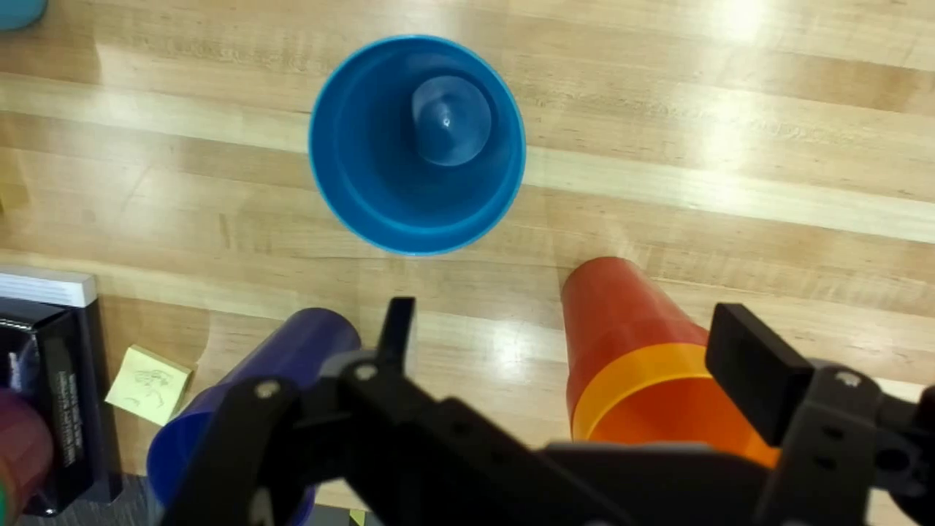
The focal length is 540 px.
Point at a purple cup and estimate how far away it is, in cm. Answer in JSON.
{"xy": [285, 350], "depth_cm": 33.6}
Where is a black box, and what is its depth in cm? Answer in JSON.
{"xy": [66, 408], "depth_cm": 40.3}
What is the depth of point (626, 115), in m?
0.35
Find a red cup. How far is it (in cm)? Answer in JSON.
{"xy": [621, 315], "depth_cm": 27.2}
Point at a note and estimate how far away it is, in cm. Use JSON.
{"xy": [148, 385], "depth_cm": 42.9}
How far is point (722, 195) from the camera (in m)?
0.36
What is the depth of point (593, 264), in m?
0.37
